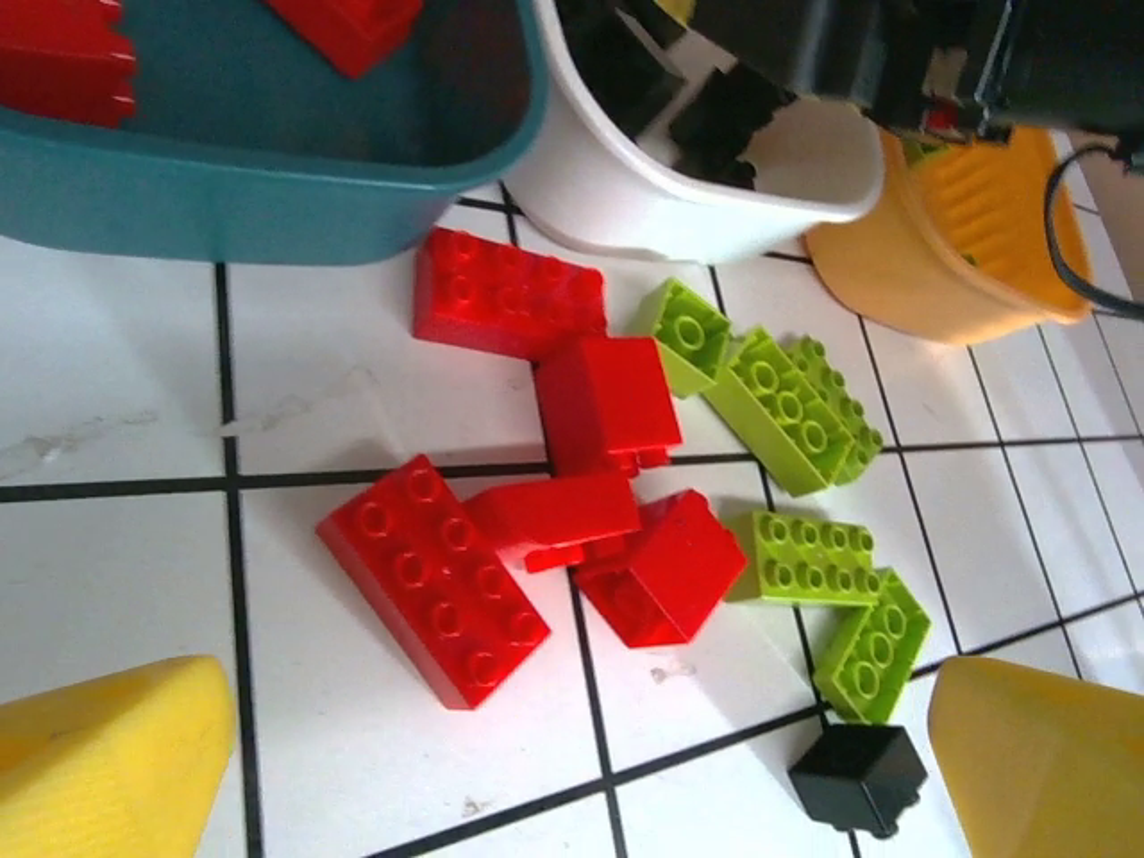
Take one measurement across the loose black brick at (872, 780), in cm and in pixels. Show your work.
True span ~ 4.4 cm
Endpoints: (788, 777), (922, 783)
Apparent span = sqrt((922 - 788)**2 + (783 - 777)**2) = 134 px
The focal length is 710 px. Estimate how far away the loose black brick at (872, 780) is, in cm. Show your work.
Distance = focal length * true span / apparent span = 710 * 4.4 / 134 = 23.3 cm
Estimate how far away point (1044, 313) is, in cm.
33.1
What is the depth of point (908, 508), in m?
0.336
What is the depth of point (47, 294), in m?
0.177
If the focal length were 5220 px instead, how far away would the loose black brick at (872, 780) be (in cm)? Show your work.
Distance = focal length * true span / apparent span = 5220 * 4.4 / 134 = 171.4 cm
